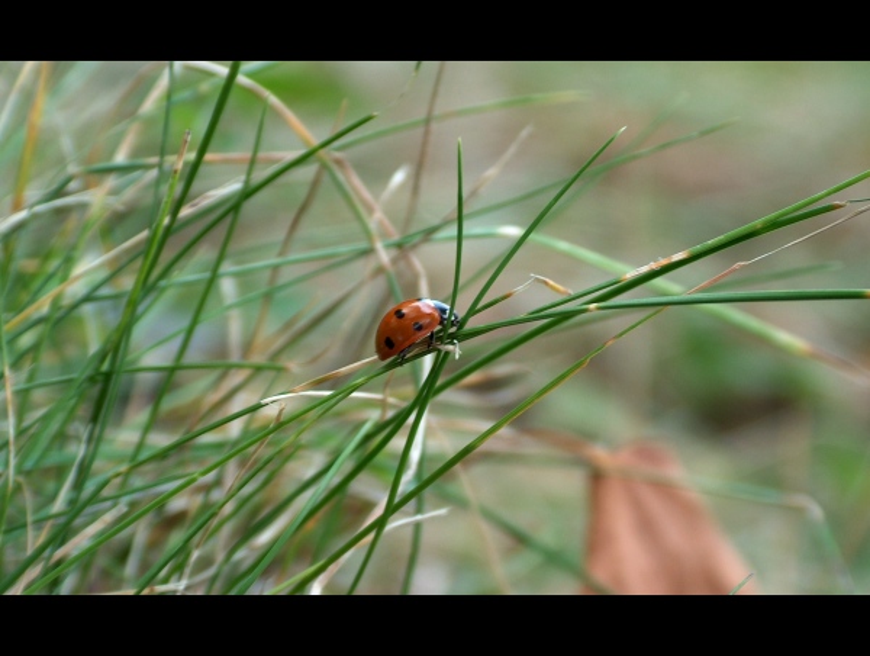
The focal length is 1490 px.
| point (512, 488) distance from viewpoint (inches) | 9.3 |
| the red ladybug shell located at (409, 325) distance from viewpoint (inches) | 5.2 |
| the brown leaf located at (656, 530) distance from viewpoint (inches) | 6.9 |
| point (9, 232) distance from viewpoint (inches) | 5.8 |
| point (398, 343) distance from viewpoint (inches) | 5.2 |
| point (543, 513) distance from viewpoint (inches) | 9.0 |
